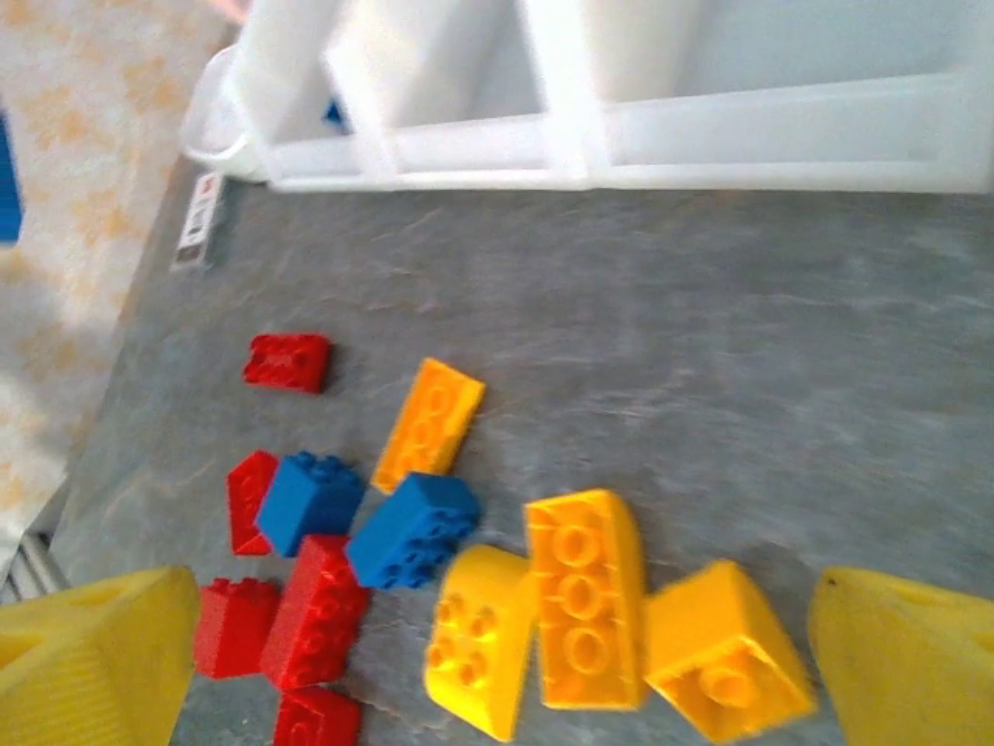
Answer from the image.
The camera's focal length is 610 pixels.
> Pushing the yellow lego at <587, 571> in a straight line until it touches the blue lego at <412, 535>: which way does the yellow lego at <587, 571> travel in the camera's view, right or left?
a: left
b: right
a
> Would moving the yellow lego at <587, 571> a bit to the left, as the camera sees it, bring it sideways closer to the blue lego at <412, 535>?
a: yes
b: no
a
